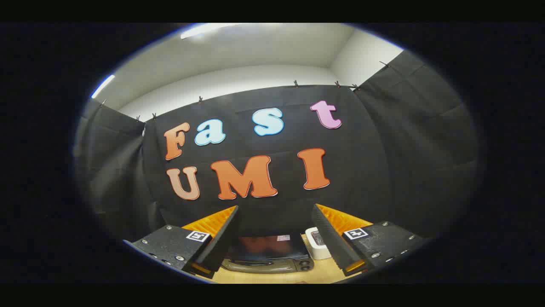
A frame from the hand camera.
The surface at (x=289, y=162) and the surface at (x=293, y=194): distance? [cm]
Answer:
20.7 centimeters
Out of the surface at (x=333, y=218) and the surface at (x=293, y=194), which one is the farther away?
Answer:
the surface at (x=293, y=194)
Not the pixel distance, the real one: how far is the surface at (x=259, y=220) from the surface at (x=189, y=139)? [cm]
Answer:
78.1 centimeters
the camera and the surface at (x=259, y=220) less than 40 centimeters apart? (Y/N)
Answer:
N
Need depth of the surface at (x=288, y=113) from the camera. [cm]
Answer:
68.7 centimeters
